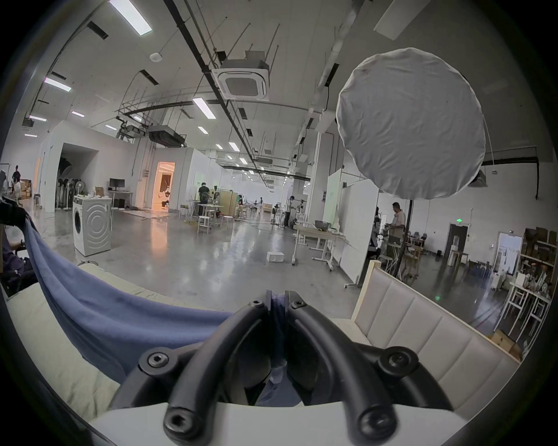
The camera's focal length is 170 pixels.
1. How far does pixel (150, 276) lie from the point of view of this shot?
63.6 in
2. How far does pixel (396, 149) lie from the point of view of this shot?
25.6 in
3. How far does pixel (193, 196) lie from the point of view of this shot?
261.5 in
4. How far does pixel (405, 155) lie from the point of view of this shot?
25.1 in
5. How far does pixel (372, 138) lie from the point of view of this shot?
27.9 in
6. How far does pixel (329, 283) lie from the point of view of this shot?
96.6 in
